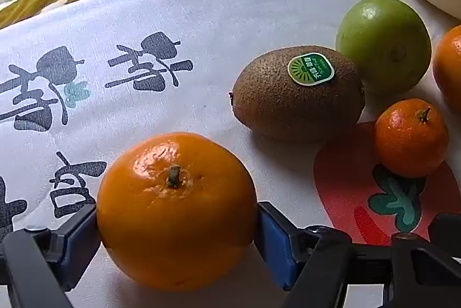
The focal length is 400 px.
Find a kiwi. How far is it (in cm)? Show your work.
Pixel: (281, 108)
Edge pixels: (296, 46), (298, 141)
Size in pixels = sqrt((298 - 296)^2 + (141 - 46)^2) = 95 px
Actual size: about 4.5 cm
Depth = focal length * actual size / size in pixels = 400 * 4.5 / 95 = 18.9 cm
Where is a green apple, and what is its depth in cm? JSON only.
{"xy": [383, 35], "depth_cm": 18.0}
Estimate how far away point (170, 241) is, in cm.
12.2
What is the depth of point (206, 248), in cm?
12.3
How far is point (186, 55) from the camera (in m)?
0.246
